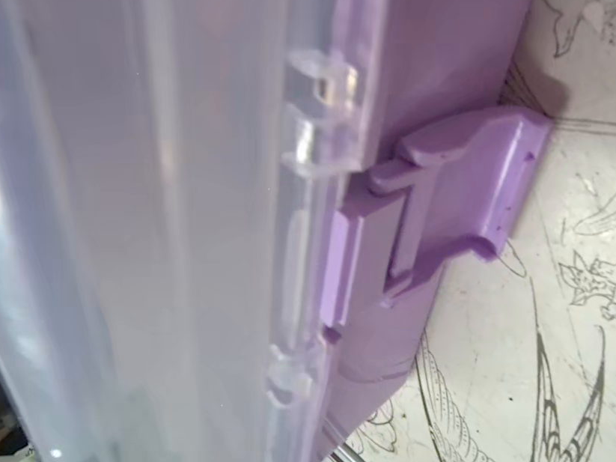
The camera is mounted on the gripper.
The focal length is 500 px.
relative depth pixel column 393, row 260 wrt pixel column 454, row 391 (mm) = -82
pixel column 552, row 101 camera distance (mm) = 132
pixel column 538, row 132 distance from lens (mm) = 130
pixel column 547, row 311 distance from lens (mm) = 156
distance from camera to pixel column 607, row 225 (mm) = 130
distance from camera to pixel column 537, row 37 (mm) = 129
